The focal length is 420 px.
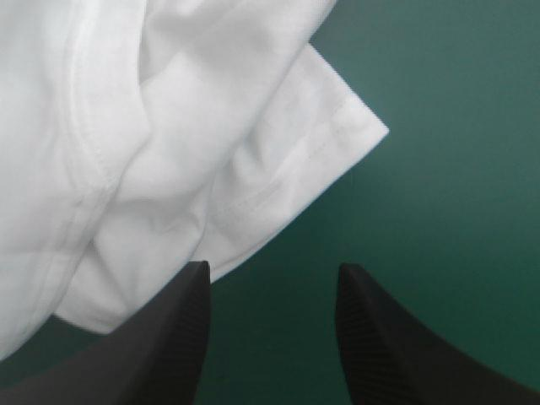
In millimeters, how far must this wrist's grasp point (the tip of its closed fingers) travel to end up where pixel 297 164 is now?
57

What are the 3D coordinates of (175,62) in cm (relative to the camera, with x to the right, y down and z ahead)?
(-3.4, -4.4, 15.4)

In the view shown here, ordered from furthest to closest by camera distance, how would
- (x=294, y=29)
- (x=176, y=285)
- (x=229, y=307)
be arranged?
(x=229, y=307), (x=294, y=29), (x=176, y=285)

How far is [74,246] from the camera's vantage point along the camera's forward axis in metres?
0.16

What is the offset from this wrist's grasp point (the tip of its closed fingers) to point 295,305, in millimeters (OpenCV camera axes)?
(10, 21, 58)

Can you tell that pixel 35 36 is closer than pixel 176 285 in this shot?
No

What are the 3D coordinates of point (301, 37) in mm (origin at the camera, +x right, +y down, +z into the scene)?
(11, -50, 143)

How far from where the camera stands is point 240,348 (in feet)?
0.60

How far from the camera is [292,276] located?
0.18m

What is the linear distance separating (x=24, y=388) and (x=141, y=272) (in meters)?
0.11

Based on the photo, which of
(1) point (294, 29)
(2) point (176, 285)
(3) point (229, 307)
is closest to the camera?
(2) point (176, 285)

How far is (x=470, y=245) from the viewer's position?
176mm

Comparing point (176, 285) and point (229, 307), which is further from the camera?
point (229, 307)

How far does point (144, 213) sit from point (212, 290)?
0.146 feet

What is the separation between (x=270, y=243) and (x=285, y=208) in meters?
0.02

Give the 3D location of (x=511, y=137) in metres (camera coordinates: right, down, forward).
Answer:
(0.096, -0.018, 0.167)

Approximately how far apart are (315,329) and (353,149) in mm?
81

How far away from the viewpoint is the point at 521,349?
0.19 metres

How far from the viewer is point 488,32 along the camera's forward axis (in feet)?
0.52

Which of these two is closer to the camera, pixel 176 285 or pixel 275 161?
pixel 176 285

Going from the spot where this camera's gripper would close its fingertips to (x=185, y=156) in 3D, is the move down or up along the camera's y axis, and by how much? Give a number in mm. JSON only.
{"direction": "up", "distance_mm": 42}

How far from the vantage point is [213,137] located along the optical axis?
0.506 feet

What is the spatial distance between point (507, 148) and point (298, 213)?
8.7 cm

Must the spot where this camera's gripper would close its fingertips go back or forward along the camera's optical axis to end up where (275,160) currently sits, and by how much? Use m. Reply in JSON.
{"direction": "forward", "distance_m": 0.039}

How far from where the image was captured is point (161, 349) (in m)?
0.07

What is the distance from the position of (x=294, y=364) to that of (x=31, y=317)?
0.11 m

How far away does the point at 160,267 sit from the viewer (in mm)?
172
